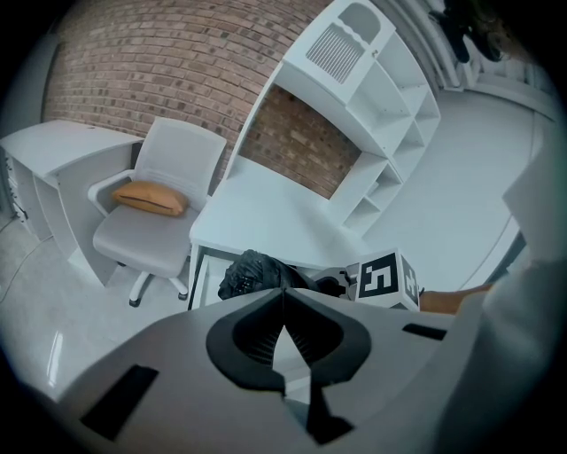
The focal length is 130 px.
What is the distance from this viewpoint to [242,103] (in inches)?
22.02

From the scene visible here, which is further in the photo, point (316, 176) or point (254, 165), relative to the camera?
point (316, 176)

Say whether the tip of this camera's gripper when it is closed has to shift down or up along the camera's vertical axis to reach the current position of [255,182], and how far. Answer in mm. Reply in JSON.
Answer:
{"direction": "up", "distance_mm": 266}

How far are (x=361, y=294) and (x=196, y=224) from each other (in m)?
0.315

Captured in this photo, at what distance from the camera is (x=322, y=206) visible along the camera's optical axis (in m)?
0.931

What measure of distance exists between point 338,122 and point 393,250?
30.11 inches

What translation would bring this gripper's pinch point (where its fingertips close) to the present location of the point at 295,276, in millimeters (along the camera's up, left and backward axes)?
(-18, -9, -66)

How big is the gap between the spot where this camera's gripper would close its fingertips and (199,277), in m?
0.284

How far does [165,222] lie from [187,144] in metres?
0.421

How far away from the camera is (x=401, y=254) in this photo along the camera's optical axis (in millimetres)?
126

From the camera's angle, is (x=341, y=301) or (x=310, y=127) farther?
(x=310, y=127)

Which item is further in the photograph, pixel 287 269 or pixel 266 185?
pixel 266 185

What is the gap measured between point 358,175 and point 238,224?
0.809 m

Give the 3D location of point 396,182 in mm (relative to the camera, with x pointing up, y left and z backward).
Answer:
(295, -798, -753)

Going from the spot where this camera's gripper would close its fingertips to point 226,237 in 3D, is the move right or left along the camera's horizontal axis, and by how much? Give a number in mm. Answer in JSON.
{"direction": "left", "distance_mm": 129}

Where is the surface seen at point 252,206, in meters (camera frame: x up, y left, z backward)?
(0.061, 0.101, -0.446)

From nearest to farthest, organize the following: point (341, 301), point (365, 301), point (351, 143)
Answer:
point (341, 301) → point (365, 301) → point (351, 143)

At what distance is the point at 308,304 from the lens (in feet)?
0.236

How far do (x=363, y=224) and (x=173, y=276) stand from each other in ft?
3.907

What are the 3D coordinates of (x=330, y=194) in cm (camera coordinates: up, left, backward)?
(23.8, -38.0, -103.2)

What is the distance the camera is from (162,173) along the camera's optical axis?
22.05 inches

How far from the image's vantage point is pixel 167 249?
1.525 feet

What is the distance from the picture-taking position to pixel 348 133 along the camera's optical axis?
0.649 metres

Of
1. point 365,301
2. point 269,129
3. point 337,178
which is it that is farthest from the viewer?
point 337,178

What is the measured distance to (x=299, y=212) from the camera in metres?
0.613

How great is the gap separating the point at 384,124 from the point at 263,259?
105.8cm

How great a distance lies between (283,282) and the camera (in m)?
0.166
